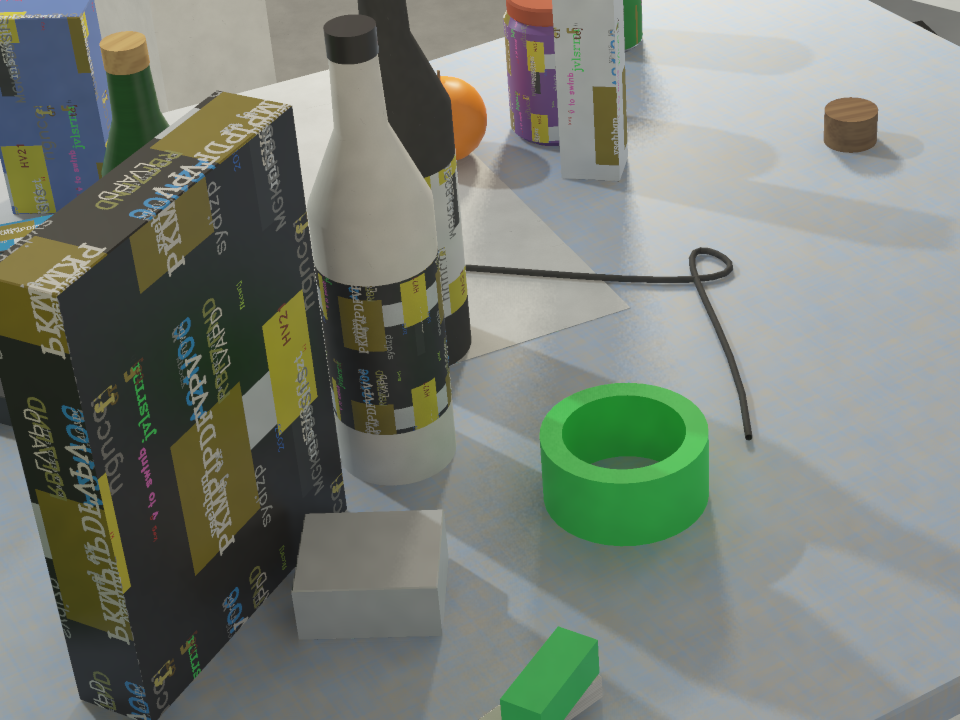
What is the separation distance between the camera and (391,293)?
3.941 feet

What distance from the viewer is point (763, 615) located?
1157 mm

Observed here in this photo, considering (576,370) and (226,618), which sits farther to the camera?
(576,370)

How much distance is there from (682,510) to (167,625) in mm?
318

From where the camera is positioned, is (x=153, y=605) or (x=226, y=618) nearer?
(x=153, y=605)

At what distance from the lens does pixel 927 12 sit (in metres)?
2.790

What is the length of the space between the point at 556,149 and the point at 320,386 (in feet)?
1.629

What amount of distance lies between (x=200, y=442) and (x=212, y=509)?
4.6 cm

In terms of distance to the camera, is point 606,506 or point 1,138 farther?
point 1,138

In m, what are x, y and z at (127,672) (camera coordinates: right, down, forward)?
(-0.192, 0.170, 1.100)

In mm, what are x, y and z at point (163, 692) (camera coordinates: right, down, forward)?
(-176, 185, 1119)

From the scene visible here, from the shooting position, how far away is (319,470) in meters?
1.221

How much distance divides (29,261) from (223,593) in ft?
0.849

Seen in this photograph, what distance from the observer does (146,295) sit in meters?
1.022

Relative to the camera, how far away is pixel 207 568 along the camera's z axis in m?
1.131

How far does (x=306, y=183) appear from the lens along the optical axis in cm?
161.3

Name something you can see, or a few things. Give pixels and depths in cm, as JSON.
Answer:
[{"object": "block", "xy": [553, 678], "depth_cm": 106.6}]

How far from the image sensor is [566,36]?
1.520m
